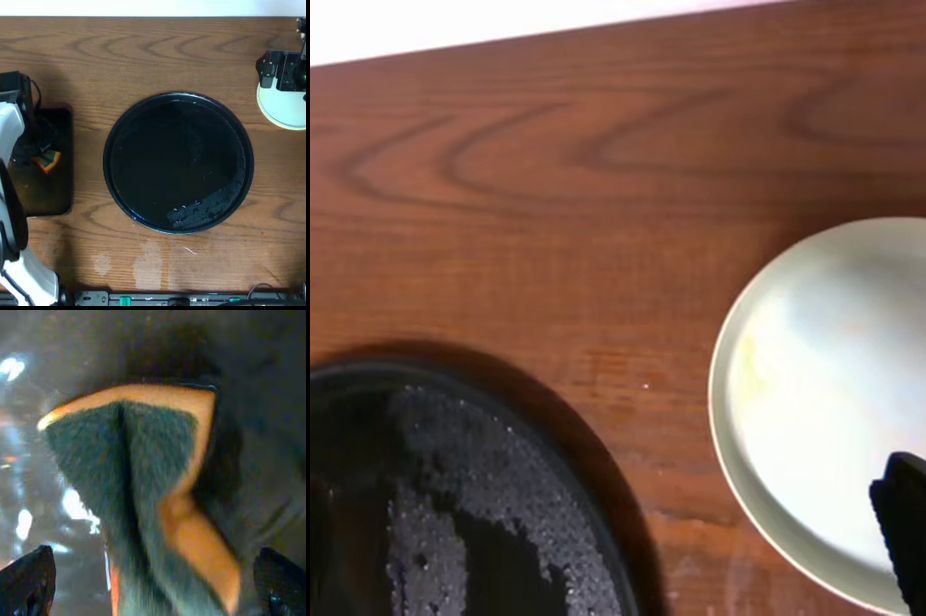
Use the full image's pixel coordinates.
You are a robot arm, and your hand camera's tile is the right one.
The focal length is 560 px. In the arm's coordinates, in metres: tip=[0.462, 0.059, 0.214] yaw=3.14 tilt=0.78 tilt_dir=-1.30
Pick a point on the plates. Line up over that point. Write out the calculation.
Plates: at (919, 430)
Where the gripper would land: (698, 496)
Error right in the picture ≈ 0.110 m
Error up in the picture ≈ 0.031 m
Picture right, in the arm's axes = (cos(yaw), sin(yaw)) = (cos(3.14), sin(3.14)) = (-1.000, 0.002)
Picture up, in the arm's axes = (-sin(yaw), cos(yaw)) = (-0.002, -1.000)
Move = error right · picture right + error up · picture up = 0.110 · (-1.000, 0.002) + 0.031 · (-0.002, -1.000) = (-0.110, -0.031) m
Goal = tip + move = (0.462, 0.059) + (-0.110, -0.031) = (0.352, 0.028) m
Length of the move = √((-0.110)² + (-0.031)²) = 0.114 m
Lined up already (within 0.02 m)? 0.114 ≥ 0.02, so no
